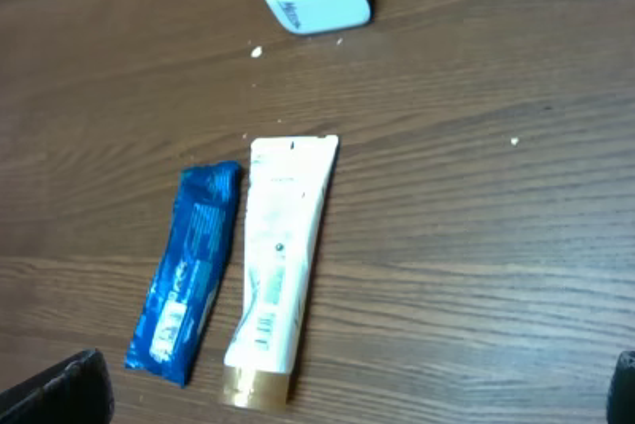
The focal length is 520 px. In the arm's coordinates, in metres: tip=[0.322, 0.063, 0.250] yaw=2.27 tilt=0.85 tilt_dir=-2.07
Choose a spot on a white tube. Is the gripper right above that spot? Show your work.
White tube: pixel (289, 159)
Going straight down, the gripper lands at: (515, 376)
Offset right in the picture ≈ -0.164 m
Offset up in the picture ≈ 0.168 m
Picture right, in the arm's axes = (cos(yaw), sin(yaw)) = (cos(2.27), sin(2.27)) = (-0.644, 0.765)
Picture up, in the arm's axes = (-sin(yaw), cos(yaw)) = (-0.765, -0.644)
Move = offset right × picture right + offset up × picture up = -0.164 × (-0.644, 0.765) + 0.168 × (-0.765, -0.644) = (-0.023, -0.234) m
Target = tip + move = (0.322, 0.063) + (-0.023, -0.234) = (0.299, -0.171) m
Length of the move = √((-0.023)² + (-0.234)²) = 0.235 m
Lined up (within 0.02 m)? 0.235 ≥ 0.02, so no
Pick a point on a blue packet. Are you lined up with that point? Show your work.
Blue packet: pixel (191, 269)
Going straight down, the gripper lands at: (515, 376)
Offset right in the picture ≈ -0.240 m
Offset up in the picture ≈ 0.079 m
Picture right, in the arm's axes = (cos(yaw), sin(yaw)) = (cos(2.27), sin(2.27)) = (-0.644, 0.765)
Picture up, in the arm's axes = (-sin(yaw), cos(yaw)) = (-0.765, -0.644)
Move = offset right × picture right + offset up × picture up = -0.240 × (-0.644, 0.765) + 0.079 × (-0.765, -0.644) = (0.094, -0.234) m
Target = tip + move = (0.322, 0.063) + (0.094, -0.234) = (0.416, -0.171) m
Length of the move = √(0.094² + (-0.234)²) = 0.252 m
Lined up (within 0.02 m)? 0.252 ≥ 0.02, so no
